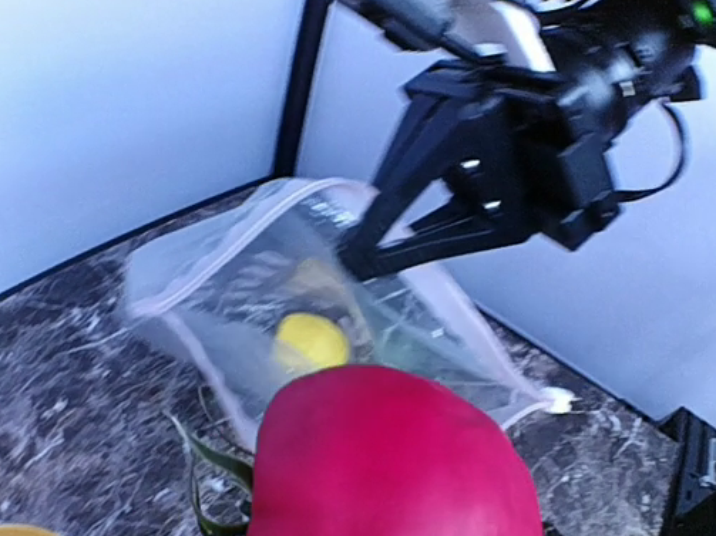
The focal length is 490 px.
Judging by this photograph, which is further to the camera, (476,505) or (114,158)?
(114,158)

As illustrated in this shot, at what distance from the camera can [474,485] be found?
0.076 metres

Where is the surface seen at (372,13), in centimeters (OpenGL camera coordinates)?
(0.5, 9.0, -15.7)

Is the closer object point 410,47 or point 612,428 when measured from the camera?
point 410,47

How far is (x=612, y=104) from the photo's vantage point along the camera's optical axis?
17.8 cm

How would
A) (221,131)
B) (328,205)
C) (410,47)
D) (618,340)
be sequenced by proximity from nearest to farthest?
(410,47) → (328,205) → (618,340) → (221,131)

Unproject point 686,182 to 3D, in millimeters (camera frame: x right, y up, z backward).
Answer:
(379, 104, -472)

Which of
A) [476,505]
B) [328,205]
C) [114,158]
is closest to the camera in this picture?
[476,505]

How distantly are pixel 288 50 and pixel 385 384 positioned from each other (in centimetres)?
69.3

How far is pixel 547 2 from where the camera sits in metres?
0.194

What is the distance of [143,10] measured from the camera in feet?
1.501

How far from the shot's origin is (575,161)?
15.8cm

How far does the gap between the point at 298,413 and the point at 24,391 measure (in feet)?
1.373

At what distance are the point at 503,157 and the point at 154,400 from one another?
0.371 meters

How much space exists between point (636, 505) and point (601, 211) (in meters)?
0.420

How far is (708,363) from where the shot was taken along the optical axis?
520 mm

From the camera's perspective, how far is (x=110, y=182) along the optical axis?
0.547 meters

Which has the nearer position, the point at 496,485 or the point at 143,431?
the point at 496,485

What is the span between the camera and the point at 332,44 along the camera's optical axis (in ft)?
2.227

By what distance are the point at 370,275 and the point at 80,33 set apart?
17.24 inches

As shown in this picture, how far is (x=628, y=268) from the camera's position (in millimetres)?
554

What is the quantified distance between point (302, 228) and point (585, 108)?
0.374 ft

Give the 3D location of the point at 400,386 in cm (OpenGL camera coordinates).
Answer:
(0.8, -2.3, -9.4)
